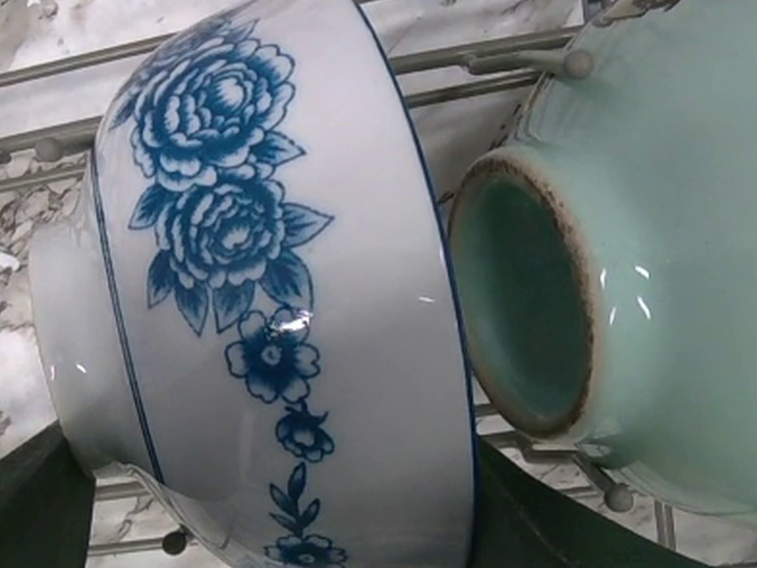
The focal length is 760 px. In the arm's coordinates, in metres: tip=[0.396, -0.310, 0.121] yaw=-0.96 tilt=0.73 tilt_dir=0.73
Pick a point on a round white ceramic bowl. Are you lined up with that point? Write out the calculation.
Round white ceramic bowl: at (244, 298)
Spot straight below the gripper: (265, 431)
Error right in the image ≈ 0.005 m (measured in the arm's xy plane; from this camera angle, the point appears left of the landing spot)
Error up in the image ≈ 0.031 m
Image right, in the arm's axes = (cos(yaw), sin(yaw)) = (cos(-0.96), sin(-0.96)) = (0.574, -0.819)
Image up, in the arm's axes = (-sin(yaw), cos(yaw)) = (0.819, 0.574)
Move = error right · image right + error up · image up = 0.005 · (0.574, -0.819) + 0.031 · (0.819, 0.574) = (0.028, 0.014) m
Goal = tip + move = (0.396, -0.310) + (0.028, 0.014) = (0.424, -0.296) m
Distance to move = √(0.028² + 0.014²) = 0.031 m
Lined up (within 0.02 m)? 0.031 ≥ 0.02, so no
